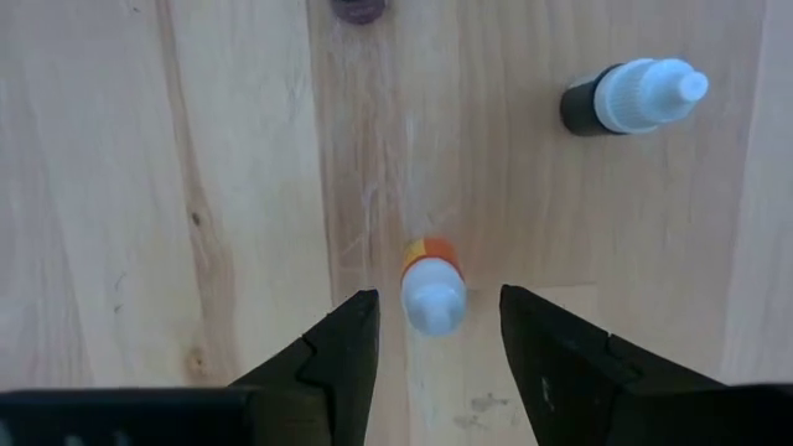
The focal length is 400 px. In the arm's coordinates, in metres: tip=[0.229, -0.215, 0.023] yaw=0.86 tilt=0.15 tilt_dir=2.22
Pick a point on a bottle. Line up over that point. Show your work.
Bottle: at (431, 285)
Where the gripper would land: (436, 297)
Gap right in the picture: about -0.002 m
Gap up in the picture: about 0.006 m
Picture right, in the arm's axes = (cos(yaw), sin(yaw)) = (cos(0.86), sin(0.86)) = (0.652, 0.758)
Picture up, in the arm's axes = (-sin(yaw), cos(yaw)) = (-0.758, 0.652)
Move = gap right * picture right + gap up * picture up = -0.002 * (0.652, 0.758) + 0.006 * (-0.758, 0.652) = (-0.006, 0.002) m
Goal = tip + move = (0.229, -0.215) + (-0.006, 0.002) = (0.223, -0.213) m
Length of the move = sqrt((-0.006)^2 + 0.002^2) = 0.006 m
Lined up before moving (within 0.02 m)? 0.006 < 0.02, so yes
